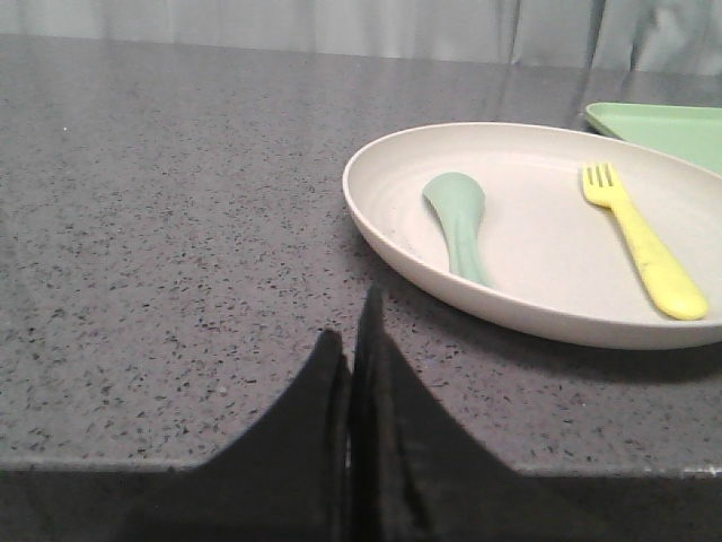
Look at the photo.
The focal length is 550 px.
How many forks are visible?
One
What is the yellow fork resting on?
A pale, pinkish-white dish
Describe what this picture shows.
A pale round dish holding a green utensil and a yellow fork sits on a dark speckled counter, with part of a green object behind it and a dark gripper in the foreground.
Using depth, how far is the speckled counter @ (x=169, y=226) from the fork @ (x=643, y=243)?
24.8 cm.
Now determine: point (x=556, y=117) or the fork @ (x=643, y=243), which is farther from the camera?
Point (x=556, y=117).
